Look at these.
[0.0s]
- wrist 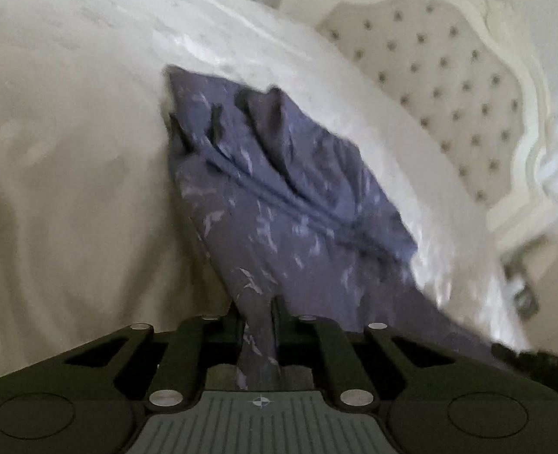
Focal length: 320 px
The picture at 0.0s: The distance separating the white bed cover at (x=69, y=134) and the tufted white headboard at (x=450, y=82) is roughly 160.5cm.
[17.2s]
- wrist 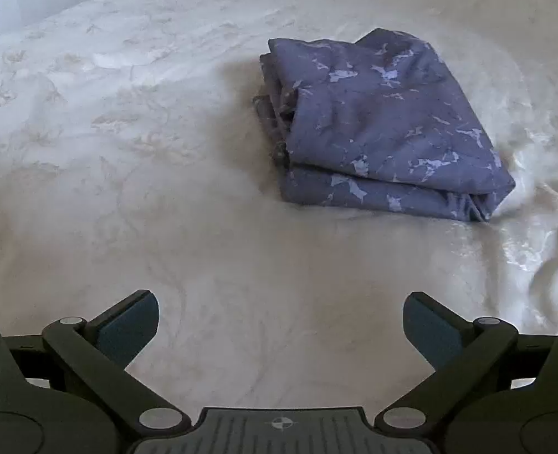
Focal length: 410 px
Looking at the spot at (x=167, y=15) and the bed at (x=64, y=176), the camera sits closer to the bed at (x=64, y=176).
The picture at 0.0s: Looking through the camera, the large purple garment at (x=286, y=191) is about 40.3cm away.
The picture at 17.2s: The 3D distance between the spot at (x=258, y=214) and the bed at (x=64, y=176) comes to 16.5cm.
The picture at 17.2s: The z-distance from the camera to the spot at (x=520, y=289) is 22.8cm.
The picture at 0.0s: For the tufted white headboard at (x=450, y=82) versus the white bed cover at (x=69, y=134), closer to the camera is the white bed cover.
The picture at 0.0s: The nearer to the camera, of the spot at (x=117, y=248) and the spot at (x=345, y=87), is the spot at (x=117, y=248).
